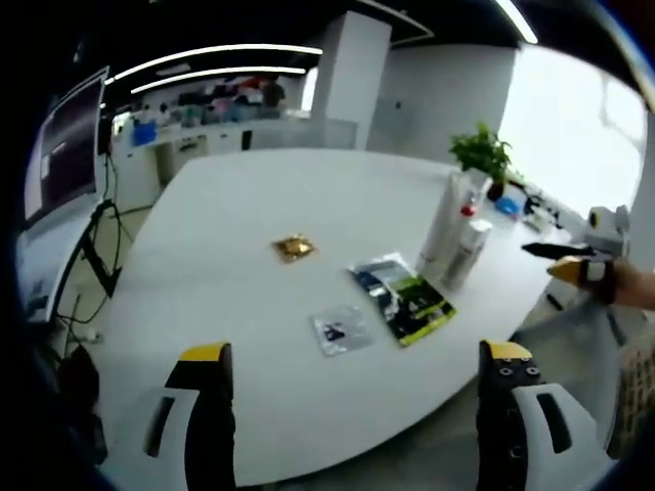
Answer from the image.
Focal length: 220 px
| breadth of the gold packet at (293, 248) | 61 millimetres |
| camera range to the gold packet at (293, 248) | 367 millimetres |
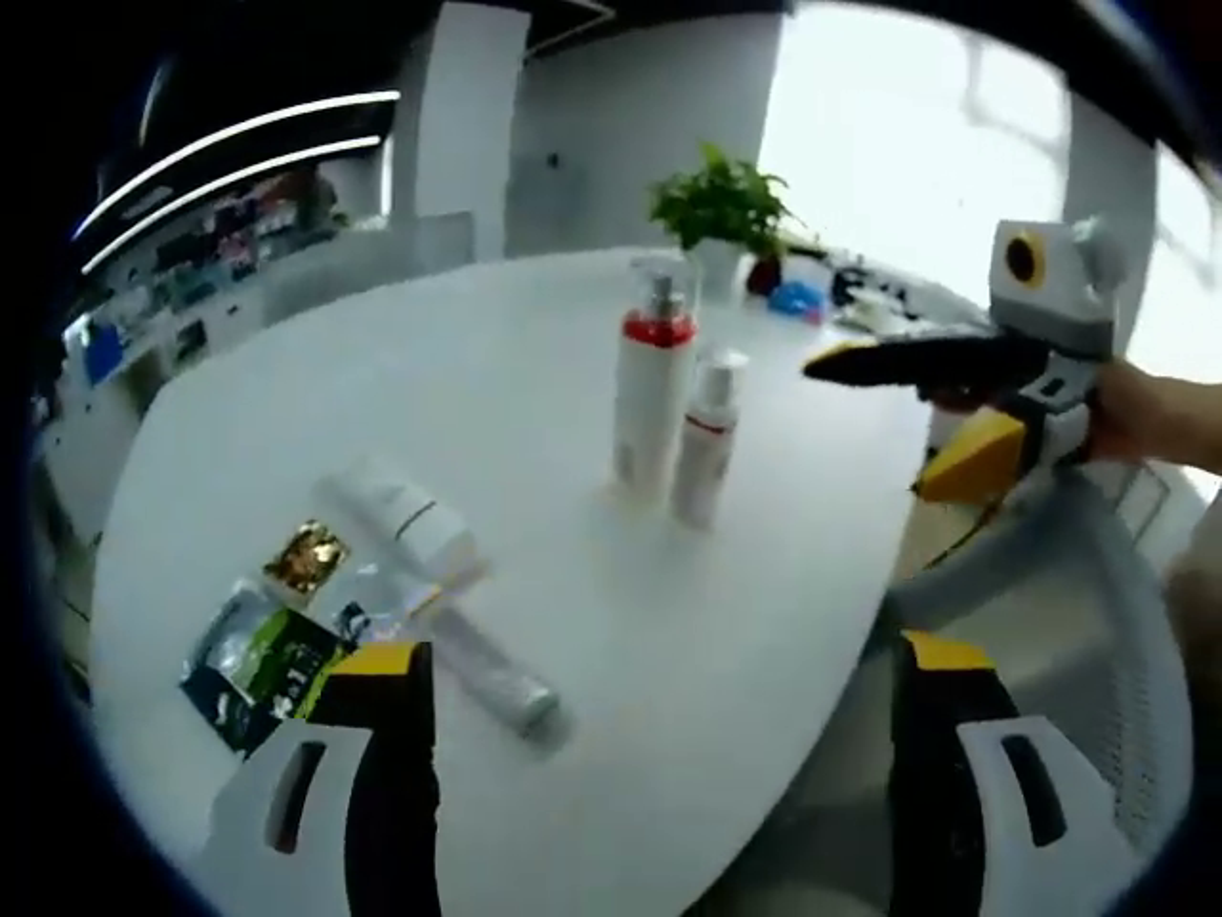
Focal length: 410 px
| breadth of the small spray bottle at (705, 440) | 30 millimetres |
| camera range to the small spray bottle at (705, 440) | 240 millimetres |
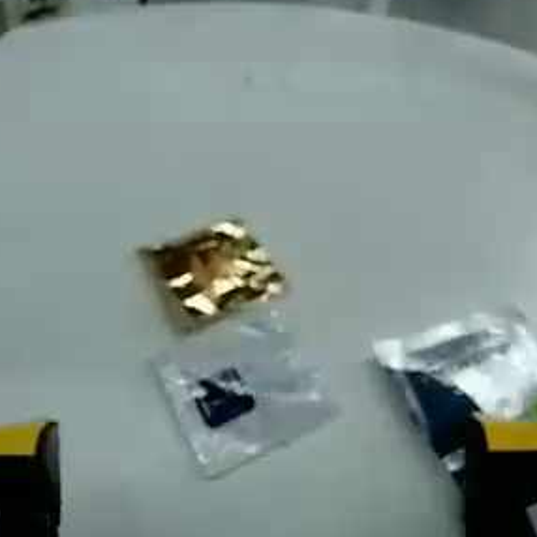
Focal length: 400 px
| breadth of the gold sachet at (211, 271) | 62 millimetres |
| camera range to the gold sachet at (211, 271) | 210 millimetres |
